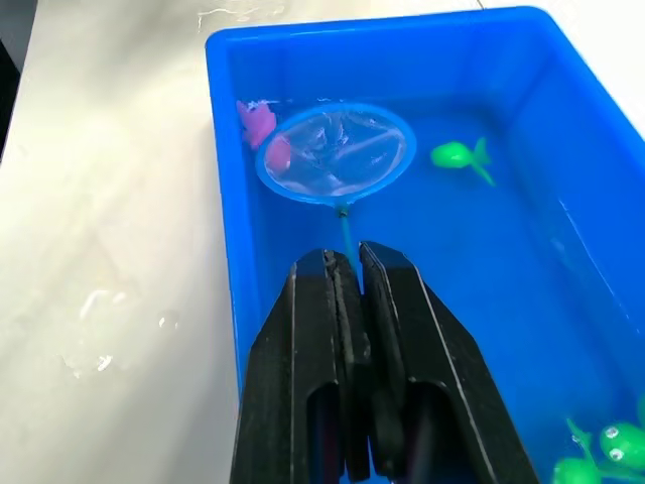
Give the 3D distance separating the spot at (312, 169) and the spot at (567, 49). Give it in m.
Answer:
about 0.16 m
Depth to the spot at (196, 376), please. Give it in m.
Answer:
about 0.20 m
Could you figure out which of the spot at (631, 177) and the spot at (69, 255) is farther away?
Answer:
the spot at (69, 255)
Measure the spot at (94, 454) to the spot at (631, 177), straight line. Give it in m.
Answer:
about 0.29 m
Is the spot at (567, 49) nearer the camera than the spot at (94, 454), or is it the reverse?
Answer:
the spot at (94, 454)
